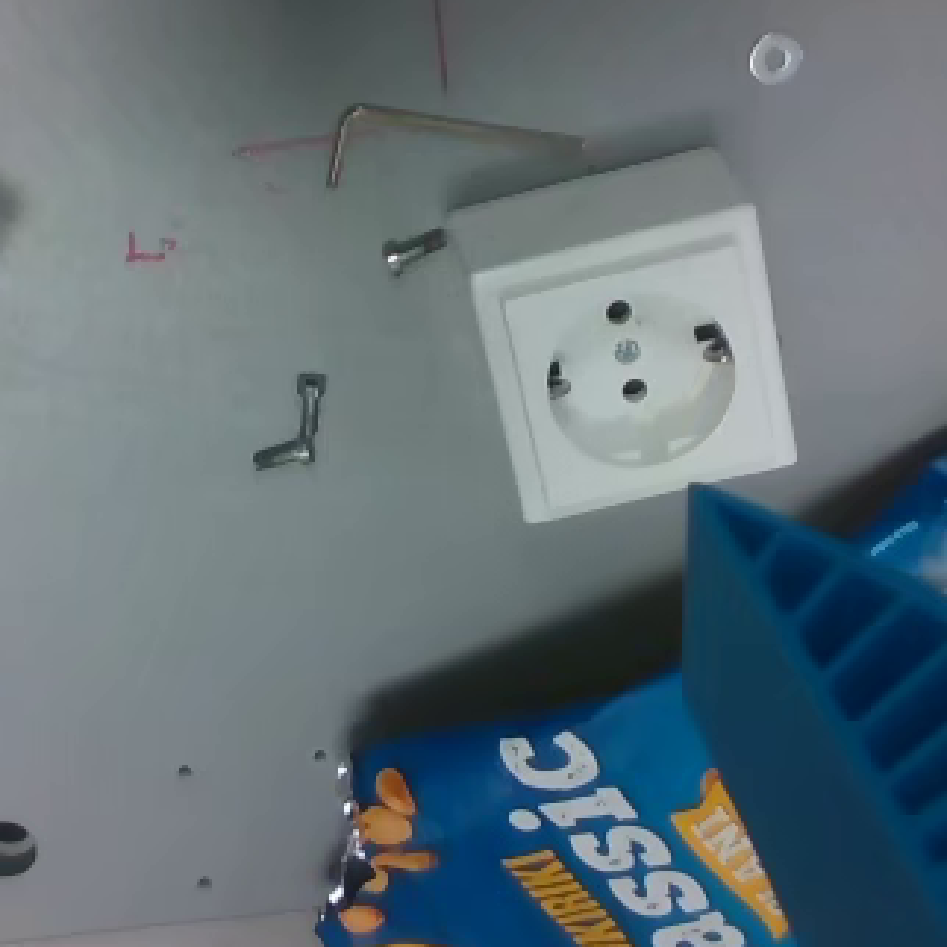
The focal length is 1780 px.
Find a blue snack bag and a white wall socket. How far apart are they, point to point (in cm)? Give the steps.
Blue snack bag: at (557, 922), depth ≈ 44.6 cm
White wall socket: at (616, 286), depth ≈ 37.6 cm
Gap in the image plane ≈ 15.3 cm
Depth gap = 44.6 - 37.6 = 7.0 cm
Straight-line distance = sqrt(gap in the image plane^2 + depth gap^2) = sqrt(15.3^2 + 7.0^2) = 16.8 cm
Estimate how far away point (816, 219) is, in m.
0.417
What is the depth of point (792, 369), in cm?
43.2
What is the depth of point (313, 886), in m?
0.490
